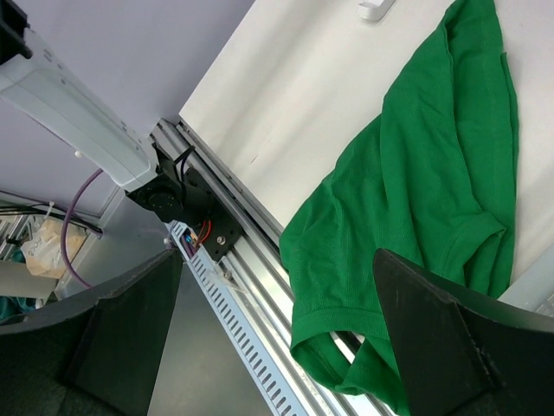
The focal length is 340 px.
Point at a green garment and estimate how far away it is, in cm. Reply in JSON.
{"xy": [420, 188], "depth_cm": 35.7}
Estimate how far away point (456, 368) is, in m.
0.081
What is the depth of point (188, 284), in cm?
56.2
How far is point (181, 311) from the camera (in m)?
0.553
